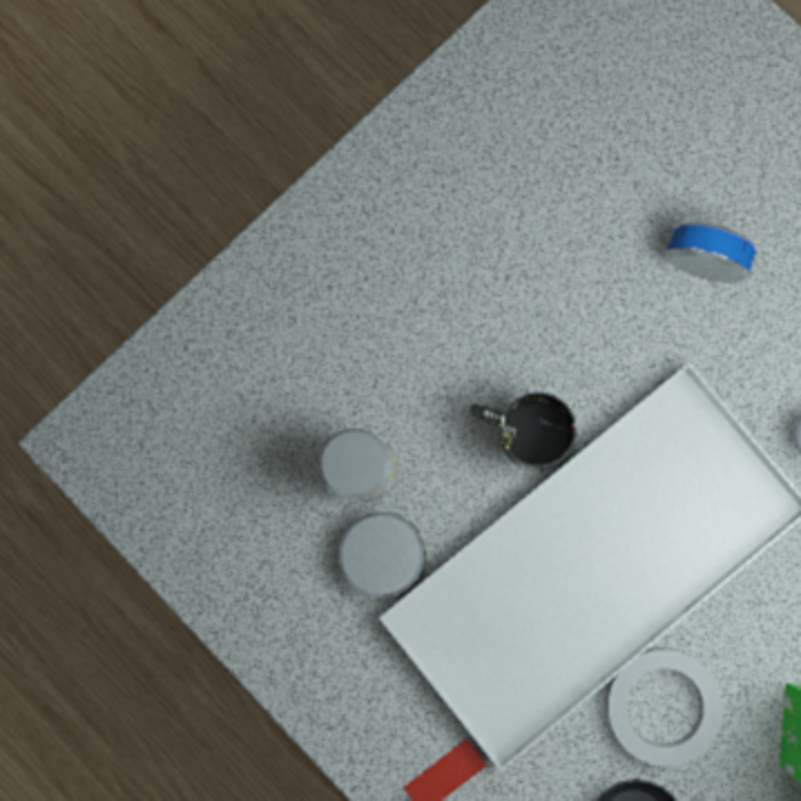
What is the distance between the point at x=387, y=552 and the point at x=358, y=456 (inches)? approximately 5.0 inches
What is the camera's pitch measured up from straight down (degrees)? approximately 8 degrees
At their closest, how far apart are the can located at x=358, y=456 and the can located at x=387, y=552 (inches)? approximately 0.5 inches
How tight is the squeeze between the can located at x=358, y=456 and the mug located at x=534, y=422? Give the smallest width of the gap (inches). approximately 3.3 inches
